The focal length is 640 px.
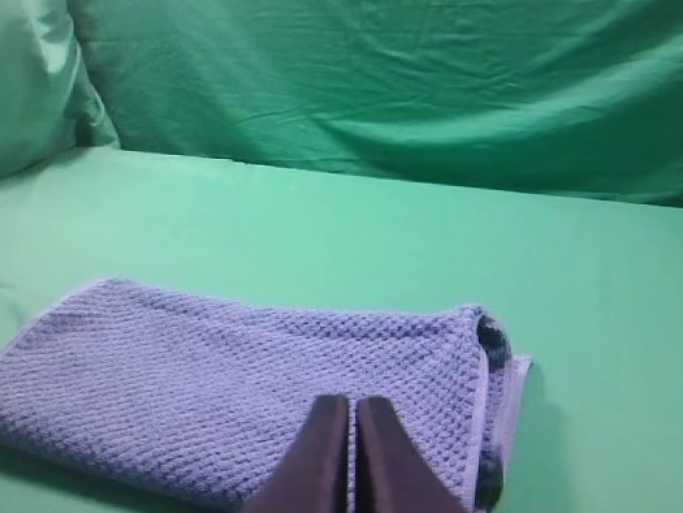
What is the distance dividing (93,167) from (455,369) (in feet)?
2.519

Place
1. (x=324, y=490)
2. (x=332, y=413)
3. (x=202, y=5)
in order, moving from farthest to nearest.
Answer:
(x=202, y=5) > (x=332, y=413) > (x=324, y=490)

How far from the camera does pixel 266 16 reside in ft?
2.810

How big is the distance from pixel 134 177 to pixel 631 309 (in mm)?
697

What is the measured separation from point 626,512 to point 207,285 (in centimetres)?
43.2

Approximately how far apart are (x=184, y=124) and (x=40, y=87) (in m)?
0.212

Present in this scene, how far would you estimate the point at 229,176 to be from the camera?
2.987 feet

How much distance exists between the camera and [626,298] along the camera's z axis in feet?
1.855

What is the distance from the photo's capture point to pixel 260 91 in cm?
91.4

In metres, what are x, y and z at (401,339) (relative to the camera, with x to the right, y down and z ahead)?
(0.045, 0.063, 0.484)

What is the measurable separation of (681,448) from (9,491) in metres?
0.456

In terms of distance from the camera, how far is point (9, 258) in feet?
2.506

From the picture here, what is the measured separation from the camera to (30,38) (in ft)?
3.080

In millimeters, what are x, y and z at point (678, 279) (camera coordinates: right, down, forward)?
(305, 21, 581)

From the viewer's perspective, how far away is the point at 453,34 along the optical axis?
75.5 centimetres

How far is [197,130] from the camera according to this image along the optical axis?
3.275 ft

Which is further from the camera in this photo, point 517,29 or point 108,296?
point 517,29

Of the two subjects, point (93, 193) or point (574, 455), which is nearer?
point (574, 455)

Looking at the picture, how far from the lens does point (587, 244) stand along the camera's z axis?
65.1 cm

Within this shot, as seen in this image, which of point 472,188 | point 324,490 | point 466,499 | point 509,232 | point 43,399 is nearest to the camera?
point 324,490

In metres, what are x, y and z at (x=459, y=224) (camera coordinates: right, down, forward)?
(0.132, -0.036, 0.714)

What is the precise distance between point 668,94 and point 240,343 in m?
0.511

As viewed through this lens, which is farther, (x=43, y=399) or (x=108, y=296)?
(x=108, y=296)
